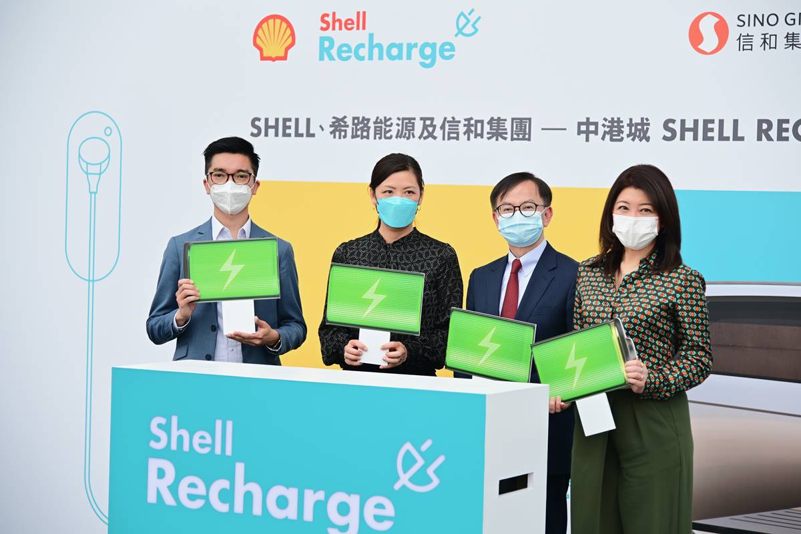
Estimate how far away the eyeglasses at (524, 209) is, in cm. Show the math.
Edges: (494, 210), (547, 207)
True size ~ 16.5 cm
Size in the image = sqrt((547 - 494)**2 + (210 - 207)**2) = 53 px
Focal length ~ 1890 px
Distance from the camera = focal length * true size / size in the image = 1890 * 16.5 / 53 = 588.4 cm
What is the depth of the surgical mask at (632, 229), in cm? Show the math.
Edges: (612, 230), (658, 230)
True size ~ 13.7 cm
Size in the image = 658 - 612 = 46 px
Distance from the camera = focal length * true size / size in the image = 1890 * 13.7 / 46 = 562.9 cm
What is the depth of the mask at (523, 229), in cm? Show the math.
Edges: (497, 227), (543, 227)
True size ~ 14.1 cm
Size in the image = 543 - 497 = 46 px
Distance from the camera = focal length * true size / size in the image = 1890 * 14.1 / 46 = 579.3 cm
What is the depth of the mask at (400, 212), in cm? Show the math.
Edges: (376, 207), (418, 207)
True size ~ 13.3 cm
Size in the image = 418 - 376 = 42 px
Distance from the camera = focal length * true size / size in the image = 1890 * 13.3 / 42 = 598.5 cm
